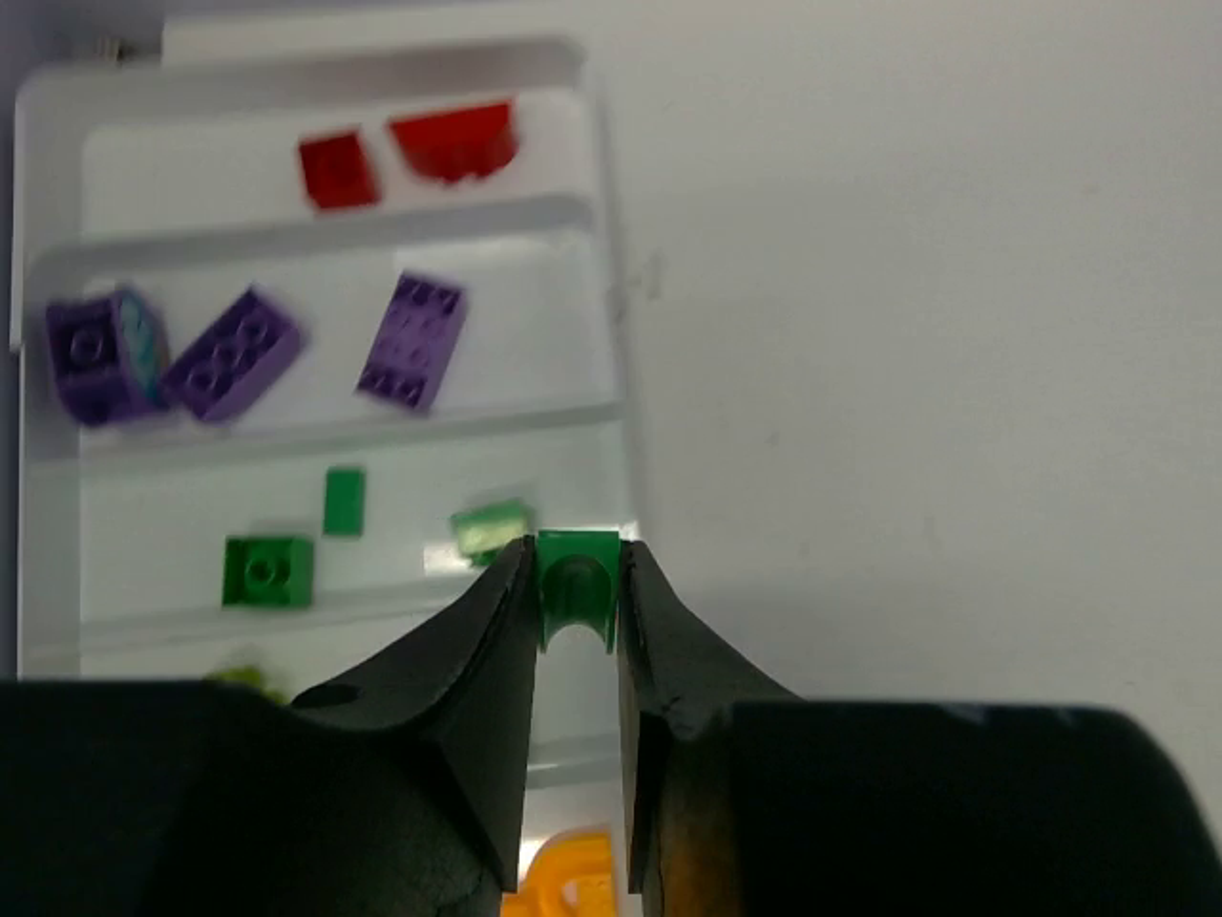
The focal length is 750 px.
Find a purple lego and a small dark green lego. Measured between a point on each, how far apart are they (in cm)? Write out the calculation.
Purple lego: pixel (249, 348), depth ≈ 35.3 cm
Small dark green lego: pixel (270, 572), depth ≈ 33.6 cm
Offset in the image plane ≈ 10.5 cm
Depth offset = 35.3 - 33.6 = 1.7 cm
Total distance = √(offset in the image plane² + depth offset²) = √(10.5² + 1.7²) = 10.6 cm
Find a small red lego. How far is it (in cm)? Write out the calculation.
Position in the image: (455, 144)
Edge pixels: (404, 154), (515, 136)
Apparent span = √((515 - 404)² + (154 - 136)²) = 112 px
Actual span ≈ 5.6 cm
Distance = focal length · actual span / apparent span = 750 · 5.6 / 112 = 37.5 cm
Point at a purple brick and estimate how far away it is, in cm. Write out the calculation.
Position in the image: (107, 339)
Edge pixels: (97, 297), (120, 421)
Apparent span = √((120 - 97)² + (421 - 297)²) = 126 px
Actual span ≈ 5.6 cm
Distance = focal length · actual span / apparent span = 750 · 5.6 / 126 = 33.3 cm
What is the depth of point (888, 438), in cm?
37.1
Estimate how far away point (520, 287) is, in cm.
37.6
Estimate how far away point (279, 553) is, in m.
0.336
